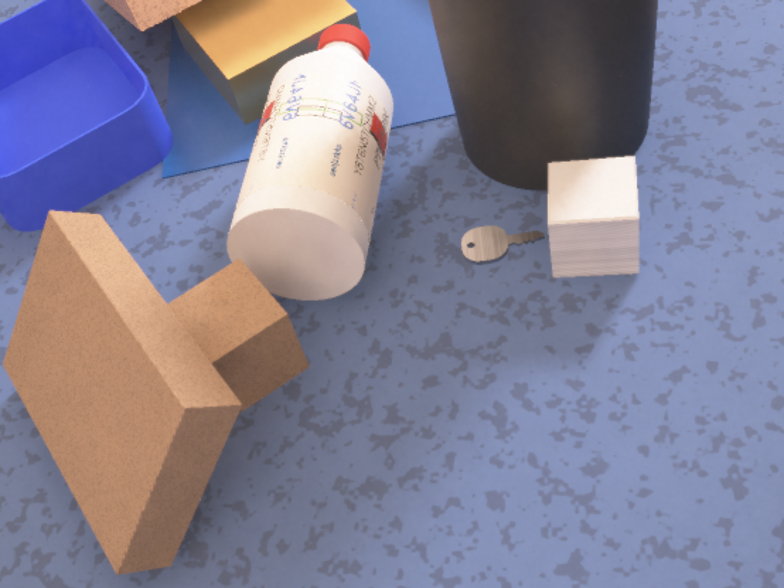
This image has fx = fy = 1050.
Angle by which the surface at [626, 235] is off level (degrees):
90
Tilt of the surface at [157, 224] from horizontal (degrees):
0
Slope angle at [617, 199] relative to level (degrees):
0
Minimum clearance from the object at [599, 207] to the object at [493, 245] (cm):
0.4
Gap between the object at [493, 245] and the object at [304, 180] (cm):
4.7
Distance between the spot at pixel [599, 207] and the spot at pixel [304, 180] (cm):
13.8
